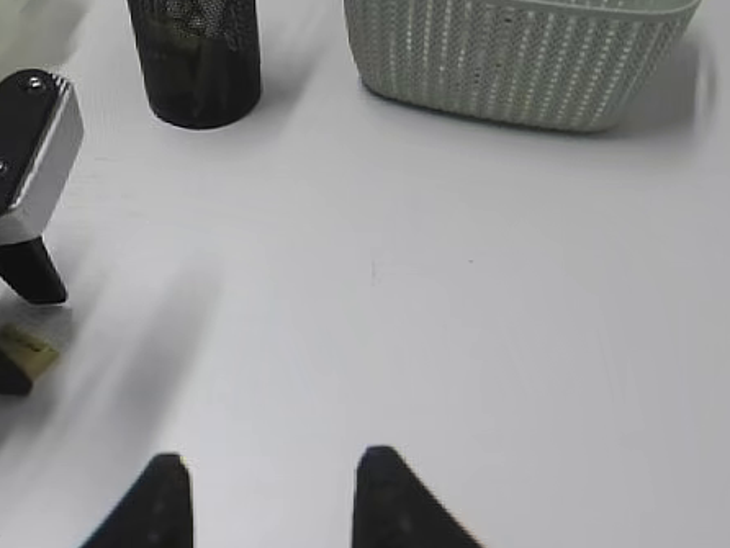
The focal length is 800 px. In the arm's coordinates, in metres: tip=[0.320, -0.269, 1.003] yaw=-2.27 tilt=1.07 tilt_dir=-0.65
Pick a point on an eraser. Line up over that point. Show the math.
Eraser: pixel (28, 350)
Spot straight below the gripper: below the image
Error right in the image ≈ -0.138 m
Error up in the image ≈ 0.191 m
Image right, in the arm's axes = (cos(yaw), sin(yaw)) = (cos(-2.27), sin(-2.27)) = (-0.644, -0.765)
Image up, in the arm's axes = (-sin(yaw), cos(yaw)) = (0.765, -0.644)
Move = error right × image right + error up × image up = -0.138 × (-0.644, -0.765) + 0.191 × (0.765, -0.644) = (0.235, -0.017) m
New position = tip + move = (0.320, -0.269) + (0.235, -0.017) = (0.555, -0.286) m
Length of the move = √(0.235² + (-0.017)²) = 0.236 m
Lined up to begin with (within 0.02 m)? 0.236 ≥ 0.02, so no
